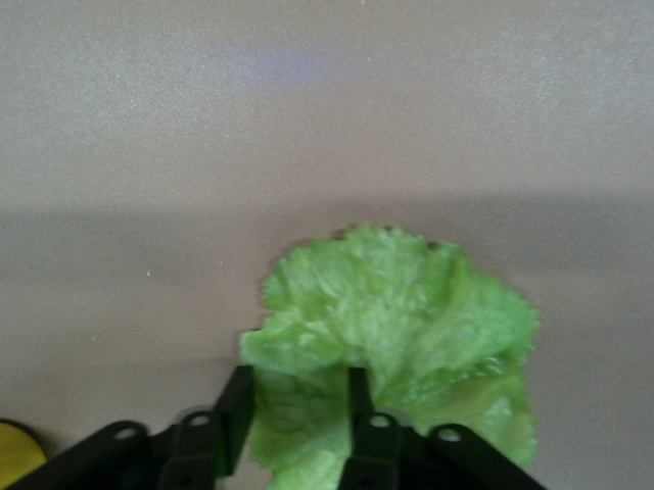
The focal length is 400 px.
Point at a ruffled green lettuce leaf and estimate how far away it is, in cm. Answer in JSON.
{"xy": [410, 316], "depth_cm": 14.4}
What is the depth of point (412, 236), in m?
0.151
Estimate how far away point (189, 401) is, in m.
0.170
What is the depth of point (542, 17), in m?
0.135
